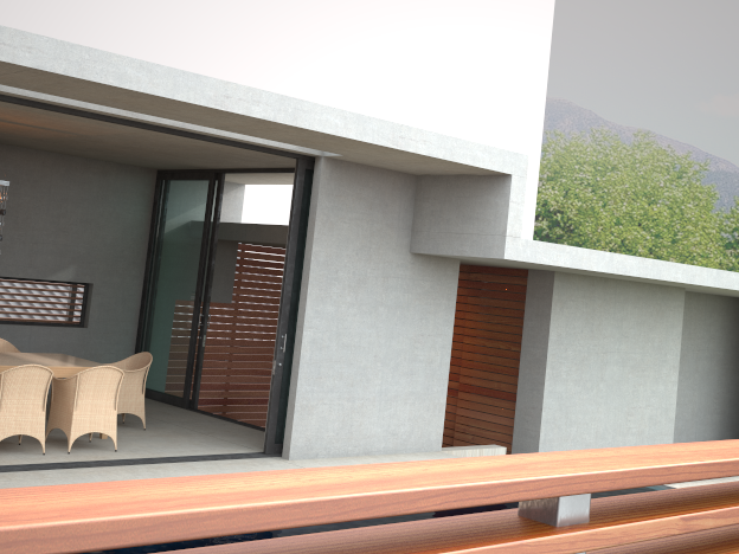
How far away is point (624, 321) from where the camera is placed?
50.1ft

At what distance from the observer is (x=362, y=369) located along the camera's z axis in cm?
1199

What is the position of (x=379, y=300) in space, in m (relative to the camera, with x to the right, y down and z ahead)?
(0.12, 0.26, 12.09)

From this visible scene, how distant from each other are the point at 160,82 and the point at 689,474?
7.26 metres

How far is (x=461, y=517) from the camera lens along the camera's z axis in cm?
158

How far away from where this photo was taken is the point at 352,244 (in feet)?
38.6

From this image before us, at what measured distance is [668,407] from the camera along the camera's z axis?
16172 mm

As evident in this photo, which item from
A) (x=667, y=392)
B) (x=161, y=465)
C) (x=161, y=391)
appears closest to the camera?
(x=161, y=465)

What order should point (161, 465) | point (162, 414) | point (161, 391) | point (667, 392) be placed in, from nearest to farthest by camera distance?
point (161, 465) → point (162, 414) → point (161, 391) → point (667, 392)

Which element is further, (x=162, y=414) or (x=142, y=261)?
(x=142, y=261)

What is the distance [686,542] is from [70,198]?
13.7m

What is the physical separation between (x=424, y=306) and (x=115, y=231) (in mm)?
5089

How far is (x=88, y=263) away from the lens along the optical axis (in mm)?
14963

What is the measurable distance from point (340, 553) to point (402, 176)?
10975 millimetres

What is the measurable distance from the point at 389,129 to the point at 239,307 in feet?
25.4

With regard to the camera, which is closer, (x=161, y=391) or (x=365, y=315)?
(x=365, y=315)

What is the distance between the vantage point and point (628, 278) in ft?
46.9

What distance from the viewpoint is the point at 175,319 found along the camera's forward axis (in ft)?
48.7

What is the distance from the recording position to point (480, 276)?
15.5 metres

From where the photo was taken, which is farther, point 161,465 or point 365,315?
point 365,315

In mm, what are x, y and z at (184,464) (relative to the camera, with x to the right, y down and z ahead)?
(-1807, 1834, 10671)

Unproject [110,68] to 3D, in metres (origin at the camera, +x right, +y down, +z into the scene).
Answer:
(-1.98, -1.61, 8.12)

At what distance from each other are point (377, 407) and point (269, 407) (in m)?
1.35
